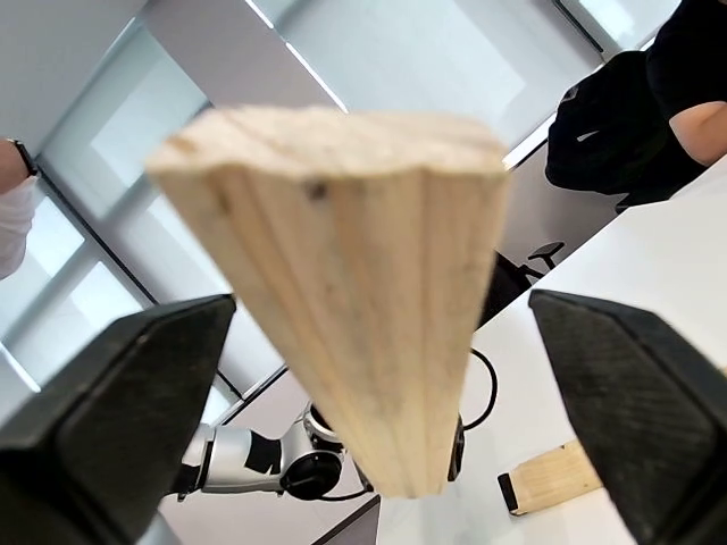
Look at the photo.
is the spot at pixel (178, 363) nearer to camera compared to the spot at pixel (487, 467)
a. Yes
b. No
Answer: a. Yes
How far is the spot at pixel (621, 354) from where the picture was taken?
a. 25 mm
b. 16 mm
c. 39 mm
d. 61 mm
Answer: d. 61 mm
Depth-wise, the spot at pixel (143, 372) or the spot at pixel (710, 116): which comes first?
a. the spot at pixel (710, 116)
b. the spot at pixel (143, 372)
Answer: b. the spot at pixel (143, 372)
